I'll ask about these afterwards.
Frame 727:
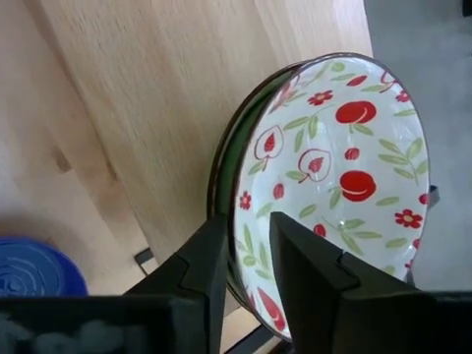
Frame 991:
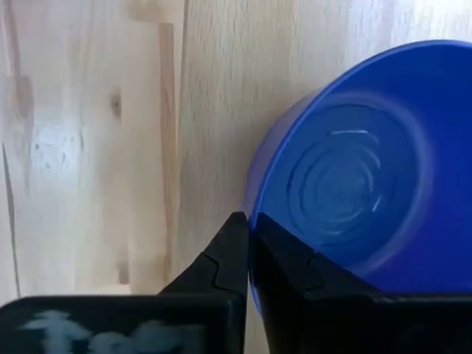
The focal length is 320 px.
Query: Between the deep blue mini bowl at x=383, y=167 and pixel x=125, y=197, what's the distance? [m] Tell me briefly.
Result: approx 0.205 m
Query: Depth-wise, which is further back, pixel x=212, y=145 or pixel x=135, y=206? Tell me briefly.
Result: Pixel x=135, y=206, I'd say.
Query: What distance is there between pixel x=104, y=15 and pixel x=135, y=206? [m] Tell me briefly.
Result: Looks like 0.157 m.
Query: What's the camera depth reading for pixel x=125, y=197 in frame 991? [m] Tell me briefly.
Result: Around 0.271 m.
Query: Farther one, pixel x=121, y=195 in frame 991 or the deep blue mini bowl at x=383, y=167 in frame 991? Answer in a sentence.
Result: I'd go with pixel x=121, y=195 in frame 991.
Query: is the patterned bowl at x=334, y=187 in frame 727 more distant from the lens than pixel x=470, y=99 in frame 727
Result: no
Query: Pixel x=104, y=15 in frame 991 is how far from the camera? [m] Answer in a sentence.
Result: It's roughly 0.246 m from the lens.
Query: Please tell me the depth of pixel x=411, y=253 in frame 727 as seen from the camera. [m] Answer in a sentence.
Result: That's 0.164 m.
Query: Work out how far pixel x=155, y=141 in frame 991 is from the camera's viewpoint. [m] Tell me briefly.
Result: 0.273 m or so.
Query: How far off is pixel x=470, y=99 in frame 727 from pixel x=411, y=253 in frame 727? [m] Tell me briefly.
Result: 2.708 m
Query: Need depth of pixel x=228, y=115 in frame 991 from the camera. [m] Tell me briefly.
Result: Approximately 0.141 m.
